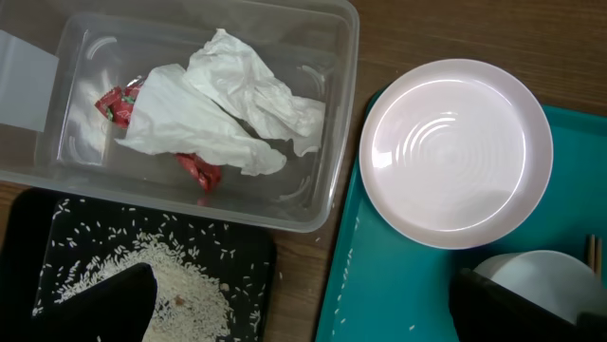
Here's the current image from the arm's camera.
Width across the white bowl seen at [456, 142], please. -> 186 mm
